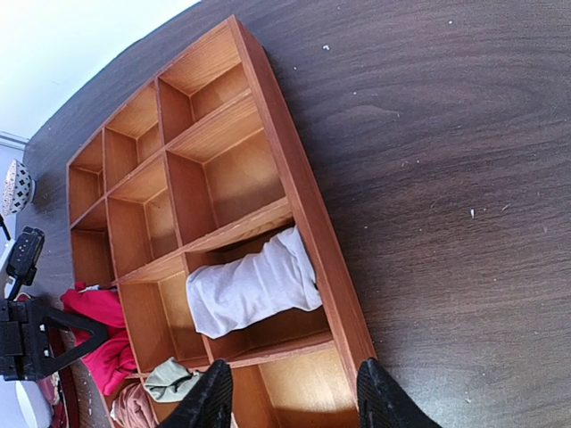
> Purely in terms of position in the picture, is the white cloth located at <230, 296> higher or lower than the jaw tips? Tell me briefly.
In the picture, the white cloth located at <230, 296> appears higher than the jaw tips.
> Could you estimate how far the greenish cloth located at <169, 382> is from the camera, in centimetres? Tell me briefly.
It's roughly 17.8 centimeters from the lens.
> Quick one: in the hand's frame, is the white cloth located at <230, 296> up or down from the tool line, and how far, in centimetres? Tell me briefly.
The gripper should go 2.8 centimeters down.
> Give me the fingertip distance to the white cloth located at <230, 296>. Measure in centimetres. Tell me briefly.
It's 8.9 centimeters.
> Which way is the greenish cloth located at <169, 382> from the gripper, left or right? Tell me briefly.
Going by the photo, left.
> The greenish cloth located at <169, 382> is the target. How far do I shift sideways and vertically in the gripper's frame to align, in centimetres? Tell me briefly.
It's 8.6 centimeters left and 9.4 centimeters down.
